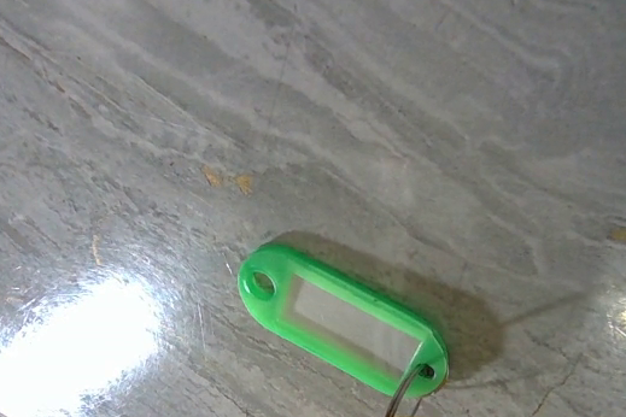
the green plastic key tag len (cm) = 4.9
